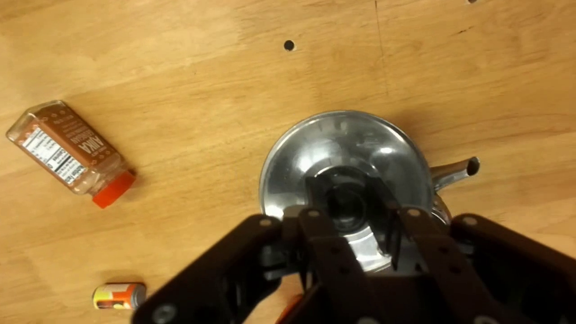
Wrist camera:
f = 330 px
(1) Do you know how wide the red-capped spice bottle seen at [72, 146] is?
Solution: 2.2 inches
(2) In this picture, how far from the camera is the red-capped spice bottle seen at [72, 146]?
Solution: 11.9 inches
(3) The red-capped spice bottle seen at [72, 146] and the small tube seen at [118, 296]: distance?
Solution: 7.8 inches
